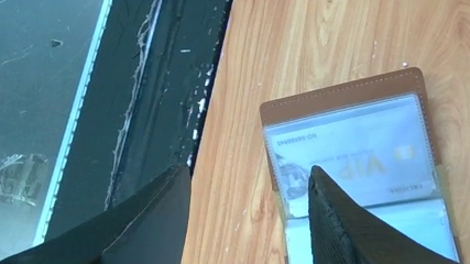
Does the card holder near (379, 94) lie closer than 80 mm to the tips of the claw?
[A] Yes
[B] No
[B] No
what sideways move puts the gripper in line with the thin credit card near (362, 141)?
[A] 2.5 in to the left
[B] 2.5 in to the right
[B] 2.5 in to the right
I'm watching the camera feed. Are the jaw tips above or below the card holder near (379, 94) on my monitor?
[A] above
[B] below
[B] below
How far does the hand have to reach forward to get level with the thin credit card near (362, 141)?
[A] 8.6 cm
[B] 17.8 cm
[A] 8.6 cm
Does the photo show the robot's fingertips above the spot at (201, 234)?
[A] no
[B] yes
[B] yes
